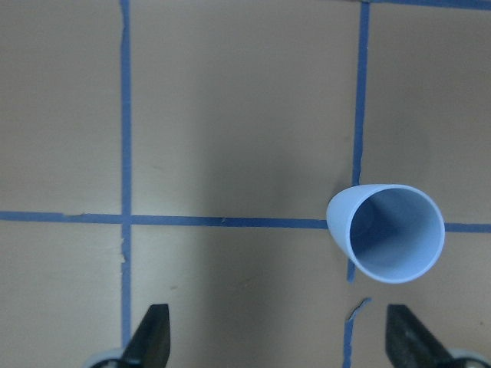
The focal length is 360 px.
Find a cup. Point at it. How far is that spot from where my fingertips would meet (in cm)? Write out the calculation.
Where the fingertips would meet: at (275, 312), depth ≈ 16.0 cm
Cup: at (387, 226), depth ≈ 36.0 cm
Ahead = object depth - fingertip depth = 36.0 - 16.0 = 20.0 cm
Right of the fingertips ≈ 12.9 cm
Down from the fingertips ≈ -1.6 cm
Total distance = sqrt(ahead^2 + right^2 + down^2) = sqrt(20.0^2 + 12.9^2 + (-1.6)^2) = 23.9 cm
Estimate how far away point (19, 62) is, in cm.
35.1
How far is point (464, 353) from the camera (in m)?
0.40
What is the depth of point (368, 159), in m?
0.38
